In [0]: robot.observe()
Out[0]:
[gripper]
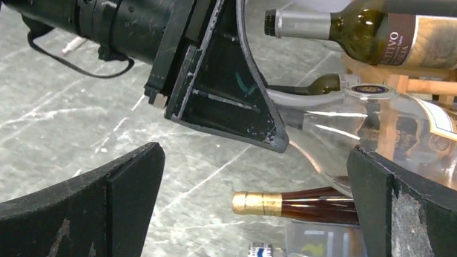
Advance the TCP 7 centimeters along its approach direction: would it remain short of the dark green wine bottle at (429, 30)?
yes
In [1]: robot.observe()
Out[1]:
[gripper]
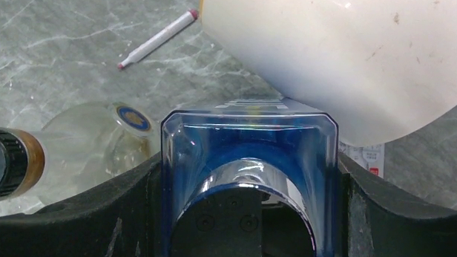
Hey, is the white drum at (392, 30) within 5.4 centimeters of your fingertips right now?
no
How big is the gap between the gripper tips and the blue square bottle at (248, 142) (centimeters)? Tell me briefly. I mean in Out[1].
Estimated at 3.4 centimeters.
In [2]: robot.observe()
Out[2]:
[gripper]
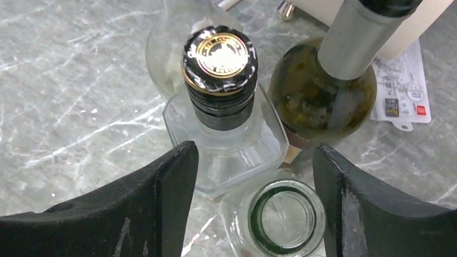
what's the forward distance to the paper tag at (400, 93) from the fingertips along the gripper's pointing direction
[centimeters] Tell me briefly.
21.2 centimeters ahead.
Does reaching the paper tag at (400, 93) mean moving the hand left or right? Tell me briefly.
Right, no doubt.
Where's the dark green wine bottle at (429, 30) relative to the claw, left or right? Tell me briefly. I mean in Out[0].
Easy: right.
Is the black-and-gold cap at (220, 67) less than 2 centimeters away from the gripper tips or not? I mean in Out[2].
no
